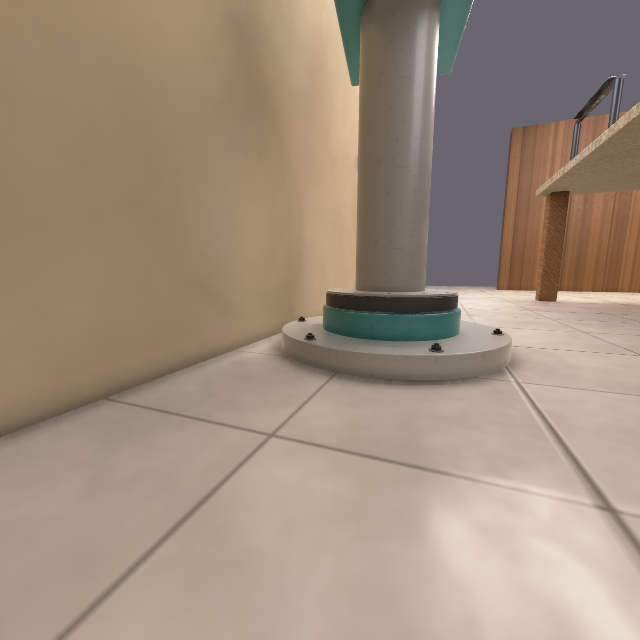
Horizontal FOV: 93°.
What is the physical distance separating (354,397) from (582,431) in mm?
272

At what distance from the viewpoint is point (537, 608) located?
0.166 metres

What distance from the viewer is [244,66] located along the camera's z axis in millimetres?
698

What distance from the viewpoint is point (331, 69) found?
1.205 meters

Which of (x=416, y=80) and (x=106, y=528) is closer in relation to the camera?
(x=106, y=528)

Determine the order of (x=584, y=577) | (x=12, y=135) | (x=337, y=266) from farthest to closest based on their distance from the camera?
1. (x=337, y=266)
2. (x=12, y=135)
3. (x=584, y=577)

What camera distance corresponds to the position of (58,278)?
38.0cm

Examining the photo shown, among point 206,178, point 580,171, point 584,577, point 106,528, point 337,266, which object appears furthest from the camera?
point 580,171

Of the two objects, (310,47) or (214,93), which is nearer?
(214,93)

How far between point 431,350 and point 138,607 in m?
0.481

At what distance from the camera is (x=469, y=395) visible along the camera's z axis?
456mm

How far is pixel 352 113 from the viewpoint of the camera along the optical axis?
1.500 m

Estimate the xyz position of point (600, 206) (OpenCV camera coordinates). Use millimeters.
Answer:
(2797, -1132, 3022)

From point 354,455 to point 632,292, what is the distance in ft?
13.562

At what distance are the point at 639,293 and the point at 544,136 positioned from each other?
5.915 feet

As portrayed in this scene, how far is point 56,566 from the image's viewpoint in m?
0.189

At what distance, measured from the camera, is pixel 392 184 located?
0.647 meters

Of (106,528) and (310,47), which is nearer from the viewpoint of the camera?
(106,528)

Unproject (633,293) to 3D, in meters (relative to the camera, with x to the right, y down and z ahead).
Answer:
(2.987, -0.252, 2.888)

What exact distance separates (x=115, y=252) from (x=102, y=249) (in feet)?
0.061

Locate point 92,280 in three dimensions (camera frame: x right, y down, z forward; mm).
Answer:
(-314, -54, 418)

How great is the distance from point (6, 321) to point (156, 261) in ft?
0.700

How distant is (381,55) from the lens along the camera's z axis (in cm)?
62.1
